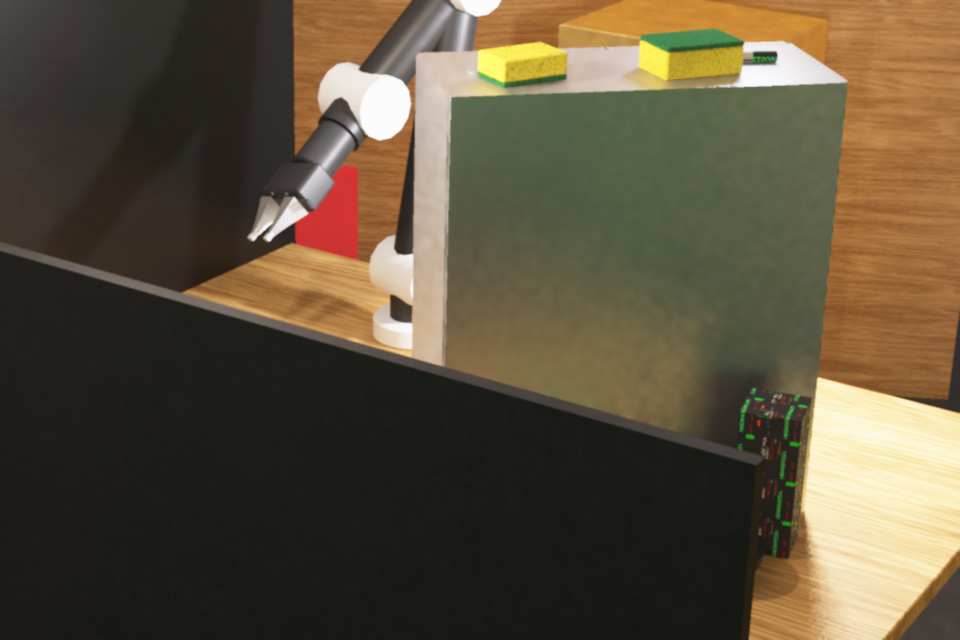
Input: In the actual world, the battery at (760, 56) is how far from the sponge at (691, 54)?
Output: Straight line: 0.13 m.
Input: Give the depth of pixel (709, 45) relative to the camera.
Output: Somewhere near 2.28 m.
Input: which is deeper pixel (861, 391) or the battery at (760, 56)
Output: Pixel (861, 391).
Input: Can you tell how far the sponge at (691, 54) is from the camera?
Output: I'd say 2.27 m.
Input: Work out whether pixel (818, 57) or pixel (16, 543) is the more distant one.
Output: Pixel (818, 57) sits farther back.
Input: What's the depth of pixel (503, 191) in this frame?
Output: Roughly 2.24 m.
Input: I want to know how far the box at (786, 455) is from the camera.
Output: The box at (786, 455) sits about 2.34 m away.
